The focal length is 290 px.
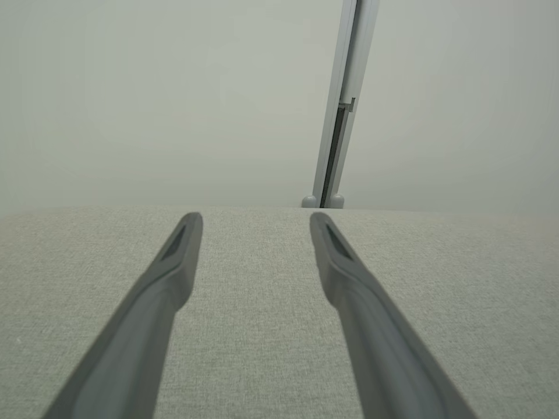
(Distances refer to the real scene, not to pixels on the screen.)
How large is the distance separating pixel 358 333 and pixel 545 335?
0.313 meters

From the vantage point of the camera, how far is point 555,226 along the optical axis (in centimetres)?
49.2

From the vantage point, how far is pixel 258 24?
2.085 ft

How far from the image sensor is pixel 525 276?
0.338 m

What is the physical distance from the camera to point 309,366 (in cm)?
21.1

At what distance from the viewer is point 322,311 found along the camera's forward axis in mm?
261

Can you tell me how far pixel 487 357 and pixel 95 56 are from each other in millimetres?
846

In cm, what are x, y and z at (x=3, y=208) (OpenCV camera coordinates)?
(-77.8, -0.4, 72.9)

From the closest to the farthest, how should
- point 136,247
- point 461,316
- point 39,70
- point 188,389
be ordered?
point 188,389 → point 461,316 → point 136,247 → point 39,70

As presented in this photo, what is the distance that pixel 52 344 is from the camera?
0.664ft

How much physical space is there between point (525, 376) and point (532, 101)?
89.4 centimetres

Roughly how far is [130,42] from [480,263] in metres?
0.776

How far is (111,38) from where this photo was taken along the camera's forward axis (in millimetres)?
603

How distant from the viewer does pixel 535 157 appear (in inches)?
34.95

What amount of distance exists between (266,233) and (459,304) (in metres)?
0.230

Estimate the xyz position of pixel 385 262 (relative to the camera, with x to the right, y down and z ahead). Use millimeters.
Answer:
(126, 64, 339)

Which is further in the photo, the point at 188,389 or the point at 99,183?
the point at 99,183

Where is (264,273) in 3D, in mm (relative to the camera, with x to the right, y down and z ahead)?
(-16, 70, 303)

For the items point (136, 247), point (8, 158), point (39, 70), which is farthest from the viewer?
point (8, 158)

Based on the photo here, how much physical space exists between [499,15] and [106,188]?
3.598 feet

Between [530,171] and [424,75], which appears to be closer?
[424,75]

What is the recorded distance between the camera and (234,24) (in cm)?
62.8

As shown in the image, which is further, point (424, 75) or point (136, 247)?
point (424, 75)
